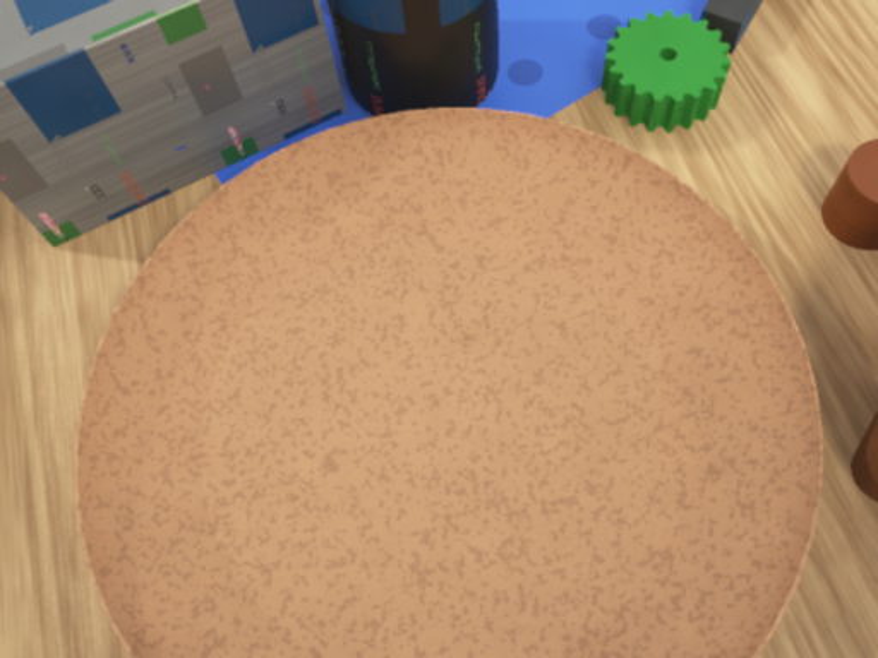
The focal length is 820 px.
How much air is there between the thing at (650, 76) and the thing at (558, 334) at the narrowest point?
3.7 cm.
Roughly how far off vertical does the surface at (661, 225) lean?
53 degrees.
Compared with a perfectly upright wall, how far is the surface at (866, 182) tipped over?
89 degrees.
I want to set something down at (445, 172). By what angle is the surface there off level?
32 degrees.
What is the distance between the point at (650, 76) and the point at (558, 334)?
12.7 cm.
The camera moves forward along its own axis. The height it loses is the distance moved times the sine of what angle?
63 degrees.
